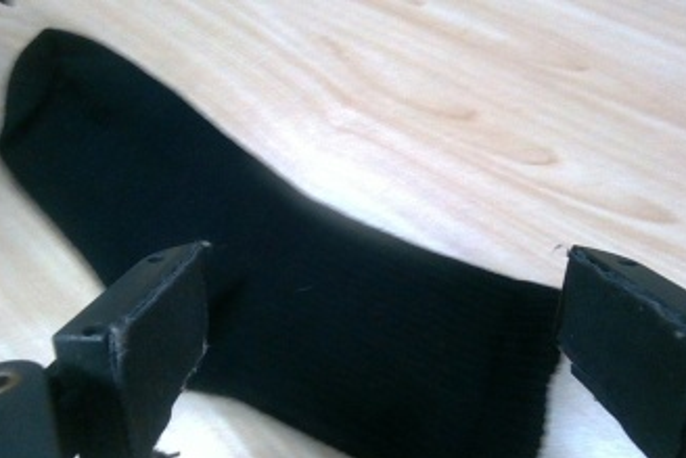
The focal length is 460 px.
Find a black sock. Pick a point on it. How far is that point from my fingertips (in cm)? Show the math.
Where the fingertips would meet: pixel (372, 277), depth ≈ 11.2 cm
Black sock: pixel (381, 341), depth ≈ 15.2 cm
Ahead = object depth − fingertip depth = 15.2 − 11.2 = 4.0 cm
Right of the fingertips ≈ 0.6 cm
Down from the fingertips ≈ 2.4 cm
Distance = √(ahead² + right² + down²) = √(4.0² + 0.6² + 2.4²) = 4.7 cm
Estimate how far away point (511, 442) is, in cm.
12.7
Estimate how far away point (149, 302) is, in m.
0.074
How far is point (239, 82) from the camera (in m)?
0.238
